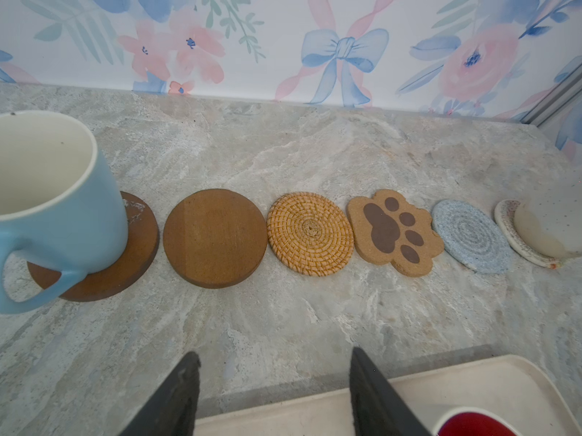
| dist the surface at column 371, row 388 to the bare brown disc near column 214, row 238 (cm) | 20.6 |
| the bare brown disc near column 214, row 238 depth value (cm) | 25.0 |
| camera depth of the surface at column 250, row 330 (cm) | 22.4 |
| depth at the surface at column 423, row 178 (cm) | 40.1 |
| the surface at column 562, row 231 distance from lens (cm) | 32.5 |
